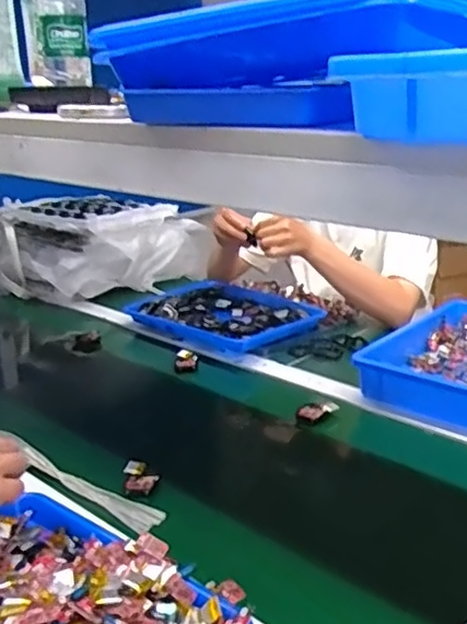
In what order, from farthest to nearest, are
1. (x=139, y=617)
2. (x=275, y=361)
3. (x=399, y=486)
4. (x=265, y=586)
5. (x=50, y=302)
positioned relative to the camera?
1. (x=50, y=302)
2. (x=399, y=486)
3. (x=275, y=361)
4. (x=265, y=586)
5. (x=139, y=617)

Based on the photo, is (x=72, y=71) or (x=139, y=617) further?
(x=72, y=71)

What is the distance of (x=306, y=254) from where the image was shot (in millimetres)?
1175

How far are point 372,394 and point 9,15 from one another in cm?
65.1

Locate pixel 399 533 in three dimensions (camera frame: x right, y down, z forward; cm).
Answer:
(29.4, 39.1, 120.1)

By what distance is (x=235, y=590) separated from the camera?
57.5 cm

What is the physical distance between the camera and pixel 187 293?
131.4 centimetres

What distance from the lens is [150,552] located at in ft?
2.032

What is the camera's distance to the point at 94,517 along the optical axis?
29.09 inches

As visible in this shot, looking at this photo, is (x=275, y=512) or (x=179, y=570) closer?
(x=179, y=570)

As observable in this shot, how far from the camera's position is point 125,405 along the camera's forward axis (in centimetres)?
130.2

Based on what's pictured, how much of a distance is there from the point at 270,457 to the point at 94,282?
52.2 cm

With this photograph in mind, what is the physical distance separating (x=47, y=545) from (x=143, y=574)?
0.377 ft

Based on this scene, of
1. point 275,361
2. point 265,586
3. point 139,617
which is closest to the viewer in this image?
point 139,617

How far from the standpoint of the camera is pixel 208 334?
1.153 m

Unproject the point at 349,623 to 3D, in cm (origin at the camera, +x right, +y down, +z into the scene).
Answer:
(15.0, 40.1, 88.2)

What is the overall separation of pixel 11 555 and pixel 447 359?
2.265ft

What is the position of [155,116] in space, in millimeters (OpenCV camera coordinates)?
(-57, -143, 508)

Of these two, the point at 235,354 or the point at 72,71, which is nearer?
the point at 72,71

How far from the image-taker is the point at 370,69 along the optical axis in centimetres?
34.6

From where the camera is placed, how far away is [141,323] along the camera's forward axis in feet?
4.182

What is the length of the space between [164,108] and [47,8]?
20.03 inches

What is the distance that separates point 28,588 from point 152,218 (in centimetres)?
98.2
